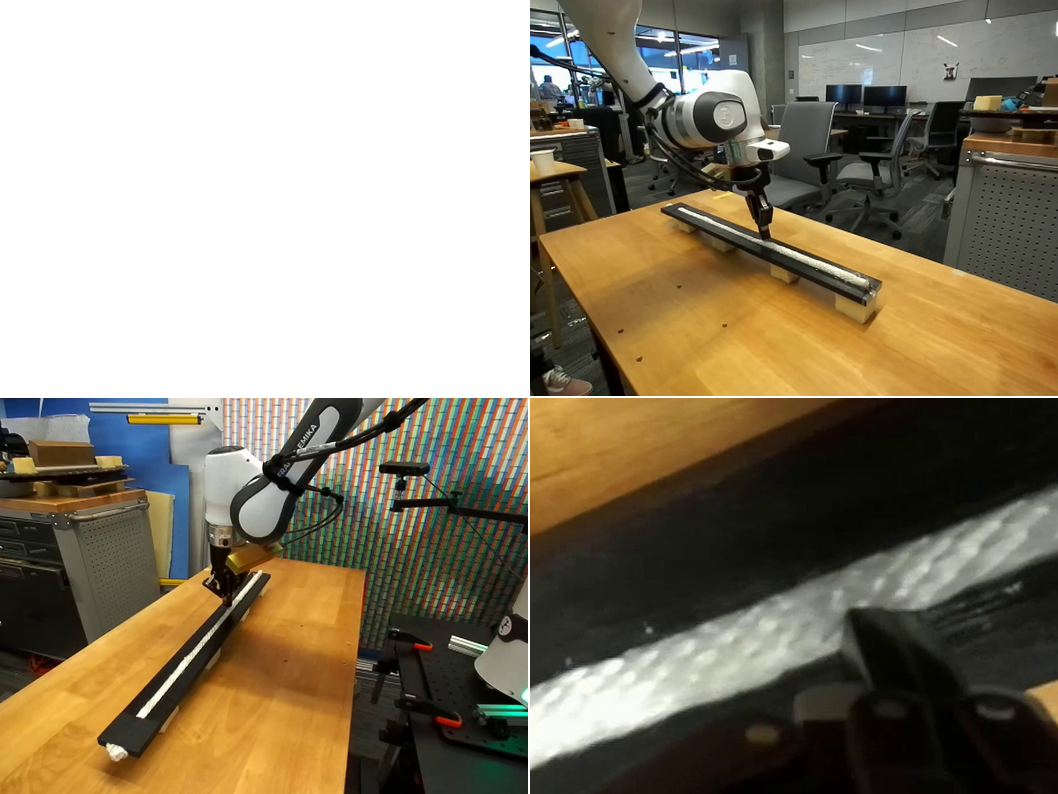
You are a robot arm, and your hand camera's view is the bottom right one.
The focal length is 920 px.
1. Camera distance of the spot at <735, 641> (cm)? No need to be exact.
The camera is 18 cm from the spot at <735, 641>.
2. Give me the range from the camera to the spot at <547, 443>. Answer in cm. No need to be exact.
Maybe 22 cm.
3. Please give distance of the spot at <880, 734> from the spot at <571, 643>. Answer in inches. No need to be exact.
It's about 3 in.
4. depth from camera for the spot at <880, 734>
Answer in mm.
The camera is 123 mm from the spot at <880, 734>.
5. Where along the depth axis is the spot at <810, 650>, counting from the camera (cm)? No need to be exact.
Depth: 18 cm.
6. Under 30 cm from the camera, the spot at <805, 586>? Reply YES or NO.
YES
